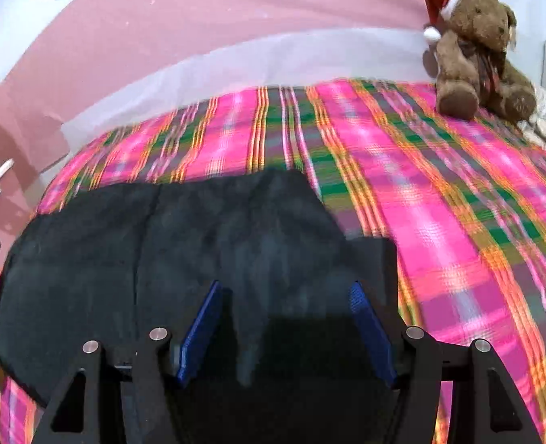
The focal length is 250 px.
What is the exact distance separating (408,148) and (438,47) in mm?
386

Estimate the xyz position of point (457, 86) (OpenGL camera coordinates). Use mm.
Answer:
(397, 297, -368)

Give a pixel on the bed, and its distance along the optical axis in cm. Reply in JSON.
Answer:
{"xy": [469, 201], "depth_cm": 24.8}

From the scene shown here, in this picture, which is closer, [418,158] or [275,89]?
[418,158]

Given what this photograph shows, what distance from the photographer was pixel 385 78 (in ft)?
1.972

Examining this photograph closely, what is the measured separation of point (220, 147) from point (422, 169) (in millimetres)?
357

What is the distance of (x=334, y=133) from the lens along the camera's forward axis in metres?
0.426

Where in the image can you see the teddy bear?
(481,51)

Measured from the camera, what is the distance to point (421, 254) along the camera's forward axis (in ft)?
0.701

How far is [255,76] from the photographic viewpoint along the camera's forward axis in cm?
63.2

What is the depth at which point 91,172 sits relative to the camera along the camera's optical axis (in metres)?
0.514

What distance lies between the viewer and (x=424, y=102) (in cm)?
48.2

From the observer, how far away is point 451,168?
30.5 centimetres

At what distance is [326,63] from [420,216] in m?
0.563

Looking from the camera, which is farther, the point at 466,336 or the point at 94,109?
the point at 94,109

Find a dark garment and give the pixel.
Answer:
(174,257)

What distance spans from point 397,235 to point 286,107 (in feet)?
1.421

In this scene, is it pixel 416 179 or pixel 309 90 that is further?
pixel 309 90

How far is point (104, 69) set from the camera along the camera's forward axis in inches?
22.60

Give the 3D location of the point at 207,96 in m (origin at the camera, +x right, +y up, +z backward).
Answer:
(-0.206, 0.382, -0.674)
